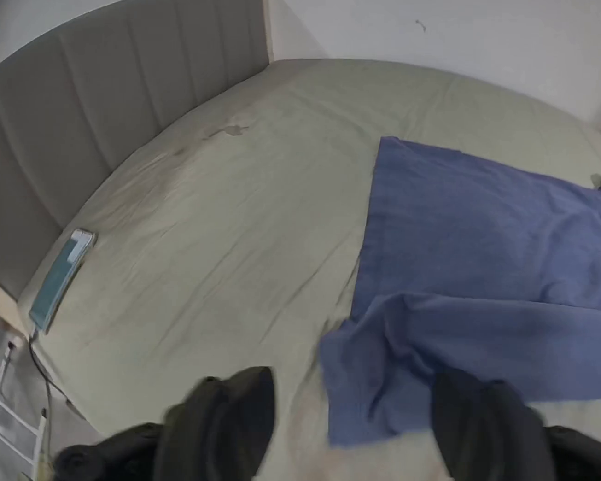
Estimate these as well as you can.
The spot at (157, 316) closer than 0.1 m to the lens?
No
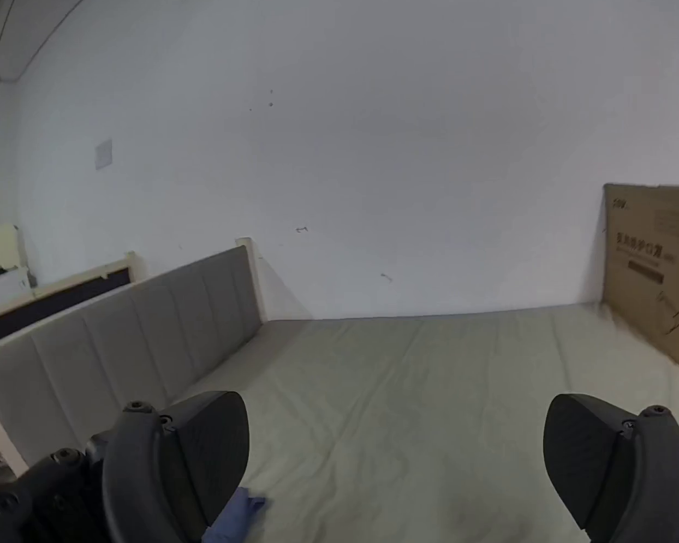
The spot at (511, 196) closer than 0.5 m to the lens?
No
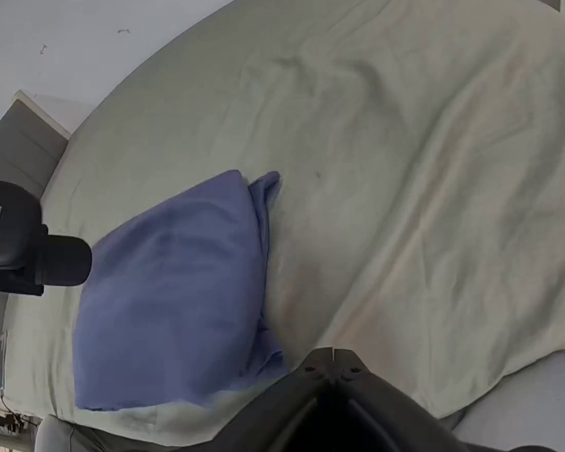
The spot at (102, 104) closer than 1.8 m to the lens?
Yes
